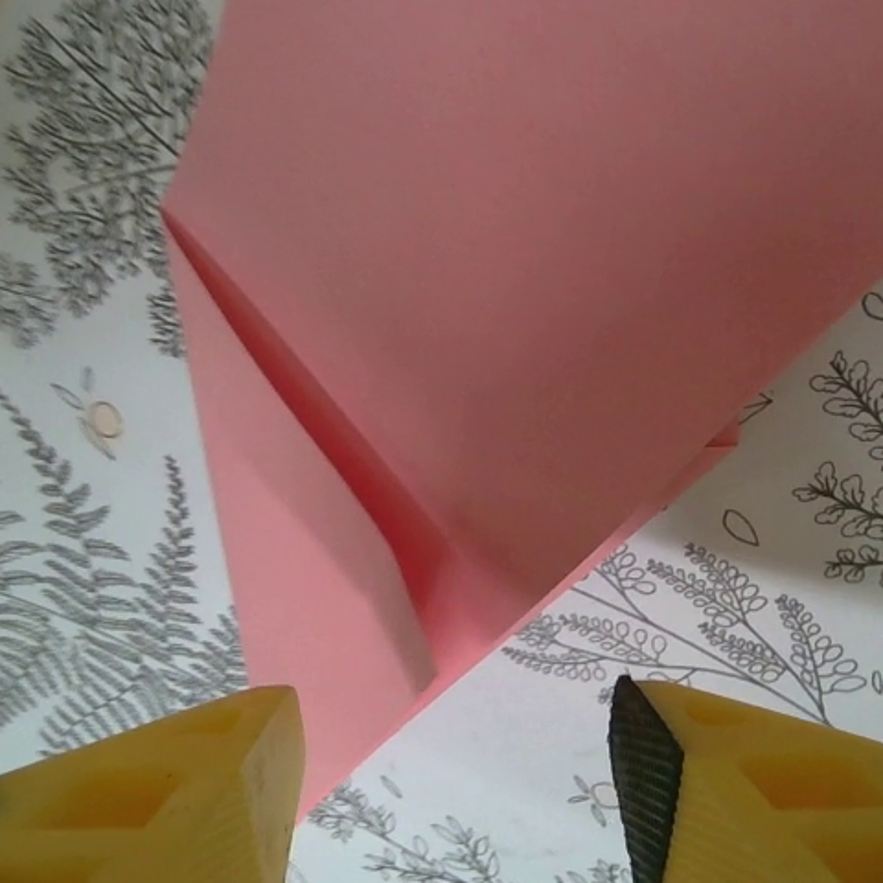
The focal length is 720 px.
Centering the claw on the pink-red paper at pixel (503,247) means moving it 1 centimetre to the right and 5 centimetres up.
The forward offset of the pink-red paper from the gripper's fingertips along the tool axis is 4 centimetres.
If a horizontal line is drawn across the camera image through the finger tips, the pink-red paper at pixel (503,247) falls above it.
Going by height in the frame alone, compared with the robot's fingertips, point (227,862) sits lower.
